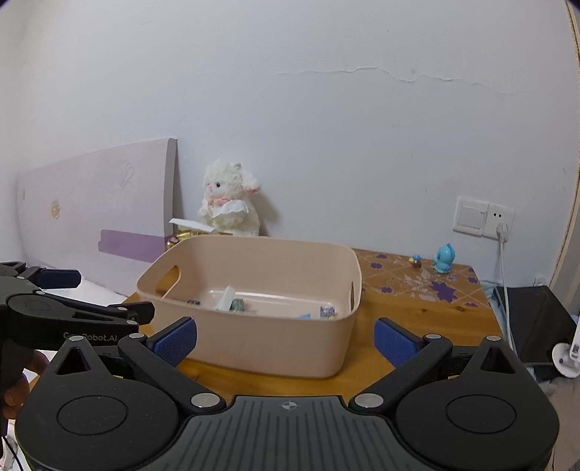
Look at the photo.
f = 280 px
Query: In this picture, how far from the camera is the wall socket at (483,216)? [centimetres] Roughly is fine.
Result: About 59cm
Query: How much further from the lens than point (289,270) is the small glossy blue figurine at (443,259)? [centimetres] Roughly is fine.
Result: About 11cm
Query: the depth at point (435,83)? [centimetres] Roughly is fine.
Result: About 52cm
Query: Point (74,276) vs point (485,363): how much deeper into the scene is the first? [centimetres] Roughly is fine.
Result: About 15cm
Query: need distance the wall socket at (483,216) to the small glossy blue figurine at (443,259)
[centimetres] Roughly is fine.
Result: About 17cm
